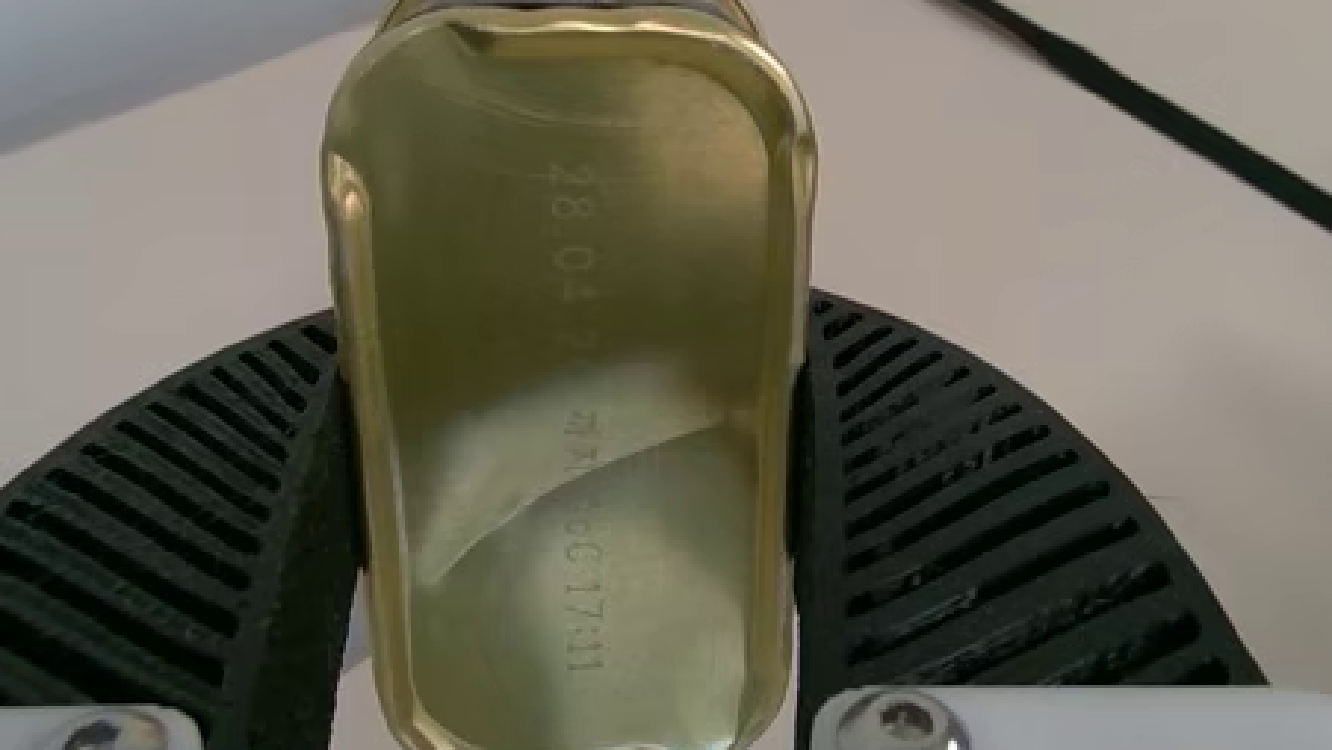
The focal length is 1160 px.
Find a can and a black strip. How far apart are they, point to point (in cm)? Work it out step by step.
Can: at (571, 140), depth ≈ 10.8 cm
Black strip: at (1076, 63), depth ≈ 50.9 cm
Difference across the image ≈ 21.3 cm
Depth difference = 50.9 - 10.8 = 40.1 cm
Total distance = √(difference across the image² + depth difference²) = √(21.3² + 40.1²) = 45.4 cm
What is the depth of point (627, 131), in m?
0.108
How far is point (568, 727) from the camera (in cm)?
12.3
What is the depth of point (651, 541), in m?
0.119
